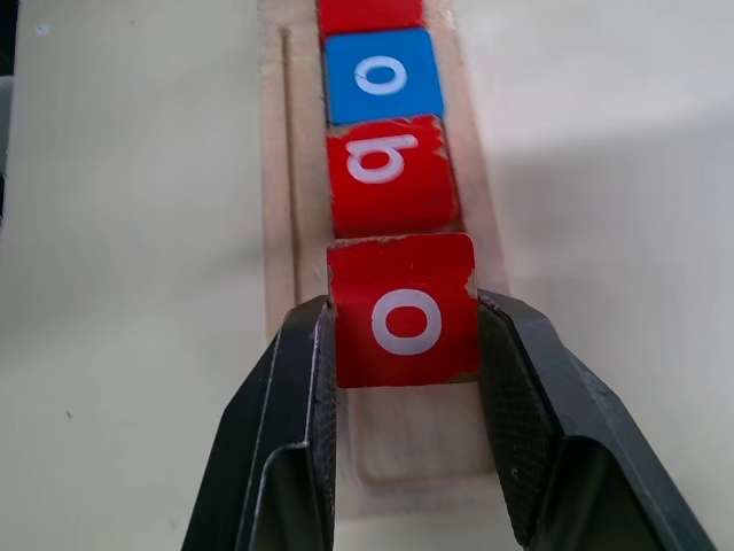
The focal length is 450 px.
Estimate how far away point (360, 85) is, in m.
0.129
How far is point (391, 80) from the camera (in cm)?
12.9
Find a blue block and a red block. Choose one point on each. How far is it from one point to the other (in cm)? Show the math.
Blue block: pixel (381, 74), depth ≈ 13.0 cm
Red block: pixel (404, 292), depth ≈ 9.5 cm
Offset across the image ≈ 6.2 cm
Depth offset = 13.0 − 9.5 = 3.5 cm
Straight-line distance = √(offset across the image² + depth offset²) = √(6.2² + 3.5²) = 7.1 cm
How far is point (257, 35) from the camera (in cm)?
14.7
